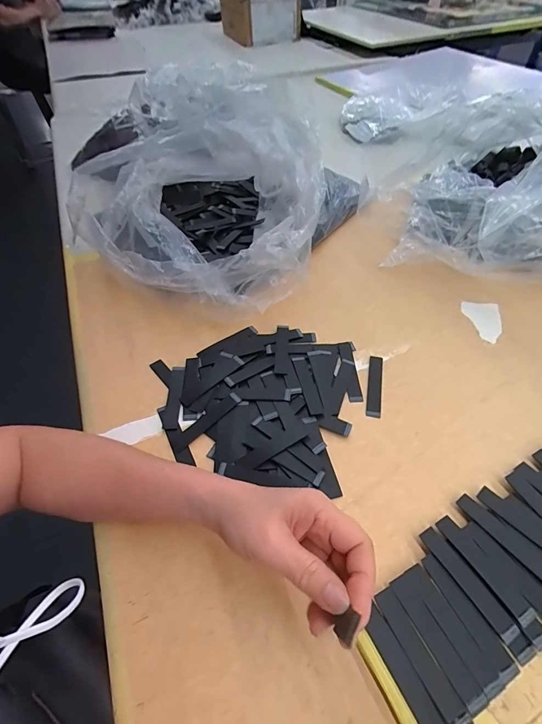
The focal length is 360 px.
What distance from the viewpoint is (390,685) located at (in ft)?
0.862

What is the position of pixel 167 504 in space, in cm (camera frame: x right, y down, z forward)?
(-8.8, 12.0, 30.0)

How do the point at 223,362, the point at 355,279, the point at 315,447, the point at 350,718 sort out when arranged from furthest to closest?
the point at 355,279
the point at 223,362
the point at 315,447
the point at 350,718

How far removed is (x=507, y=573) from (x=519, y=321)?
34.6cm

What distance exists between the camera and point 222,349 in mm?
483

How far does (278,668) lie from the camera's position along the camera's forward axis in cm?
27.7

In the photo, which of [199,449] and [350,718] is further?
[199,449]

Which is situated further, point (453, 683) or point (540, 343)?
point (540, 343)

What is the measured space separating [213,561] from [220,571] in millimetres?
10

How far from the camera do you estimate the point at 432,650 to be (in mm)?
279

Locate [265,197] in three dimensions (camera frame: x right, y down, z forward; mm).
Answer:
(-10, -309, 668)

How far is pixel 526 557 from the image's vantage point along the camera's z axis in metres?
0.314

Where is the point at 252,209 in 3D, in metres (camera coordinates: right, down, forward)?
(-0.035, -0.289, 0.671)

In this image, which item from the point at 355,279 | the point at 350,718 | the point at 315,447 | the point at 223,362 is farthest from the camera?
the point at 355,279

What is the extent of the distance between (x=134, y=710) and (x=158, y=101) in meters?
0.988

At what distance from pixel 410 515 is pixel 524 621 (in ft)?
0.357

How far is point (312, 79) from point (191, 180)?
87.0cm

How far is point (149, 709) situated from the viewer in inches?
10.24

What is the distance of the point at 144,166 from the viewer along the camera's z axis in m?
0.585

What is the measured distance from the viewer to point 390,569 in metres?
0.317

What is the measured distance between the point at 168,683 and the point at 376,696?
6.20 inches

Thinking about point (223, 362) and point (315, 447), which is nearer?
point (315, 447)

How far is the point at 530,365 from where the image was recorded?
461 millimetres
